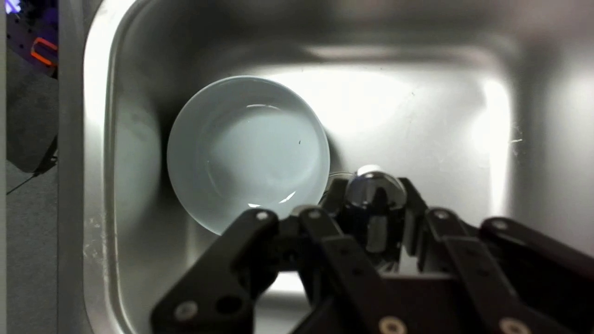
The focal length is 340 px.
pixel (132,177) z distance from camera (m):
0.331
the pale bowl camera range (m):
0.441
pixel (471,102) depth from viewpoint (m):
0.401
